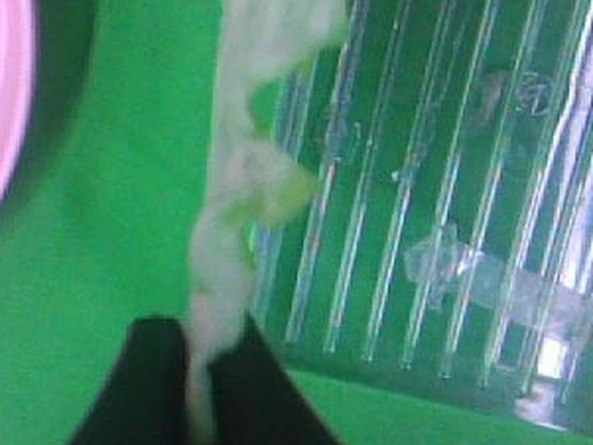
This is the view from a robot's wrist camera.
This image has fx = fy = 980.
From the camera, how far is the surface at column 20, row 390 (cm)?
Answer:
30.0 cm
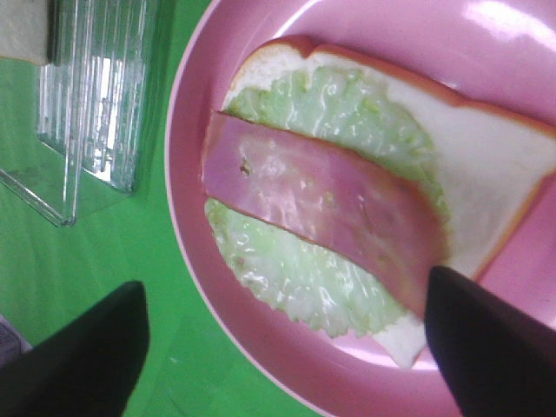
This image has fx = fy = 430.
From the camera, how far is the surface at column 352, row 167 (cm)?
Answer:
16.7 cm
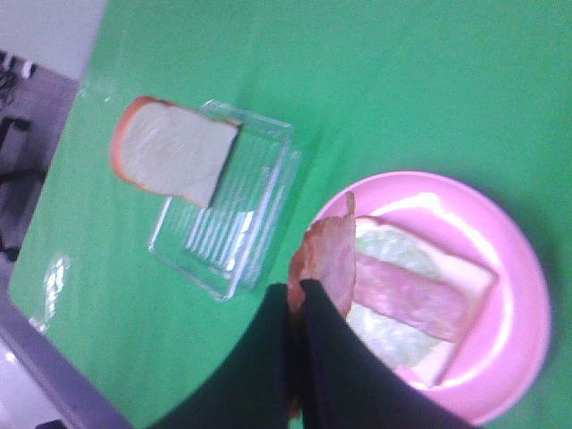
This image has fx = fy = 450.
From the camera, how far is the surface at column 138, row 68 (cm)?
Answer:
65.5 cm
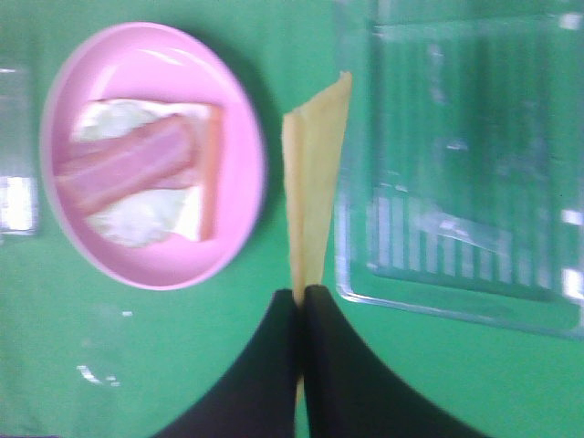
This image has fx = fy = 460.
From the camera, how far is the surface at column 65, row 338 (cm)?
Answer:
44.0 cm
